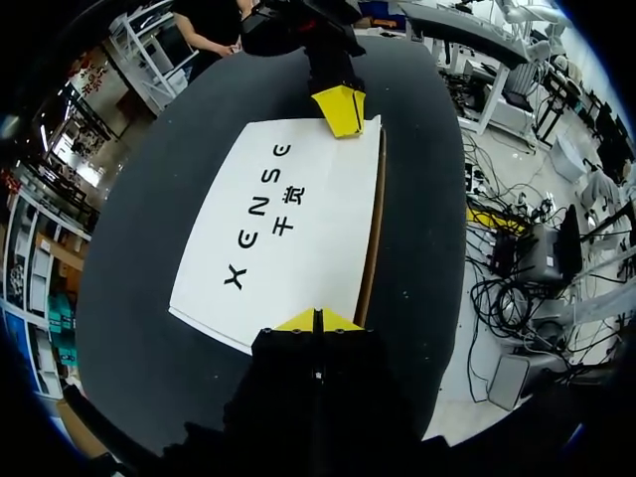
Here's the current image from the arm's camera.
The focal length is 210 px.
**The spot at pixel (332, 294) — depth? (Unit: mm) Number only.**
114

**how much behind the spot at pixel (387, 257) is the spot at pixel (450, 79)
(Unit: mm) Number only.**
1031

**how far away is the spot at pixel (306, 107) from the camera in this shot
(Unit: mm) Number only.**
242

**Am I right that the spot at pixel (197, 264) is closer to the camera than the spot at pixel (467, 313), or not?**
yes

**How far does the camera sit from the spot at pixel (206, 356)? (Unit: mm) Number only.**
149

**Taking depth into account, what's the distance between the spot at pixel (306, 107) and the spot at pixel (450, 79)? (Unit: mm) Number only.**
1901

